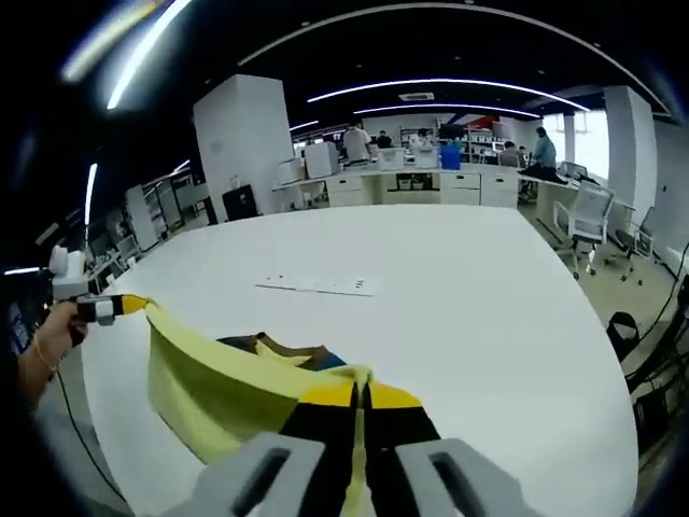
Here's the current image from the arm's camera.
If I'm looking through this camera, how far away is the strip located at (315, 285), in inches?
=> Approx. 18.5 in
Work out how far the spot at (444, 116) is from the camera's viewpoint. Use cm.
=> Approx. 477.0 cm
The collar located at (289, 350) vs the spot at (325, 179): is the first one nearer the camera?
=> Yes
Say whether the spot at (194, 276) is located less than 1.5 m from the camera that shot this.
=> Yes
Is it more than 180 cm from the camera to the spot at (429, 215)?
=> No
